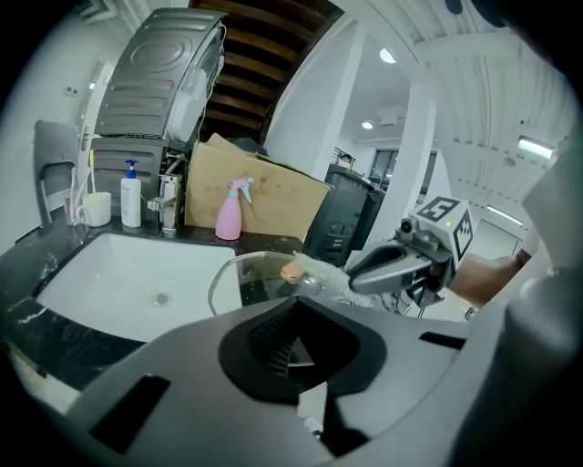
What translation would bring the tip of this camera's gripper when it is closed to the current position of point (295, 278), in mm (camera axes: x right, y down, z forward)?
(-5, 34, 137)

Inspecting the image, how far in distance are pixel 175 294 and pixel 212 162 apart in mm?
379

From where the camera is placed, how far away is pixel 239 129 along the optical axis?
6.187 feet

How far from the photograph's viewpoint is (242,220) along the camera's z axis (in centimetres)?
50.6

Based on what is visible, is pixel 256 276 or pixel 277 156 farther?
pixel 277 156

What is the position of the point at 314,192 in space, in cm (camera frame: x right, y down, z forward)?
(8.6, -16.0, 55.9)

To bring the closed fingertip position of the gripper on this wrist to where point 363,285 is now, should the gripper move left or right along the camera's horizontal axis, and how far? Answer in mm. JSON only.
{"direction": "right", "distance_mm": 76}

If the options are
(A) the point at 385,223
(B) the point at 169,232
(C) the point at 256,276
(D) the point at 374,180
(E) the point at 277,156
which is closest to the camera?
(C) the point at 256,276

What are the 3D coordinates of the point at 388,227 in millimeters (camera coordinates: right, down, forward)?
(876, -35, 1133)

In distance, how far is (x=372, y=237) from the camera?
1269mm

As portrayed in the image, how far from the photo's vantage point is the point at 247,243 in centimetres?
46.2

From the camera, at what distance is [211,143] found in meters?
0.67

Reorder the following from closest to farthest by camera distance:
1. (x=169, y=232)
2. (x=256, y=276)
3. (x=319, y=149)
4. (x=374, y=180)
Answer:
(x=256, y=276) < (x=169, y=232) < (x=319, y=149) < (x=374, y=180)

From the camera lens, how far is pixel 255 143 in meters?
1.17

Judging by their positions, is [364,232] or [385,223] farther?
[364,232]

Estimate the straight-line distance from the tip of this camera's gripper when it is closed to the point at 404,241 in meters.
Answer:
0.18

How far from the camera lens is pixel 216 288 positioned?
233 mm

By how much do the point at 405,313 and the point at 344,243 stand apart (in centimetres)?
83.8

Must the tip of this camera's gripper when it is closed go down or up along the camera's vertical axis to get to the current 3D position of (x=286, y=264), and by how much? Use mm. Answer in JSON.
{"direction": "down", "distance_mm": 43}

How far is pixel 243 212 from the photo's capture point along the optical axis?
0.49m

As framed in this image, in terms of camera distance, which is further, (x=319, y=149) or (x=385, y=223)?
(x=385, y=223)

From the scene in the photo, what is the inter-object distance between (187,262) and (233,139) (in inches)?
52.72

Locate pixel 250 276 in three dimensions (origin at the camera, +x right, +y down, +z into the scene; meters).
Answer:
(-0.100, 0.106, 0.302)

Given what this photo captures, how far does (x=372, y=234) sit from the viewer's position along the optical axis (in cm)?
127.3

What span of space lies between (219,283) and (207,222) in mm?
302

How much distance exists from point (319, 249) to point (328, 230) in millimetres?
183

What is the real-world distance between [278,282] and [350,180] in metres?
1.04
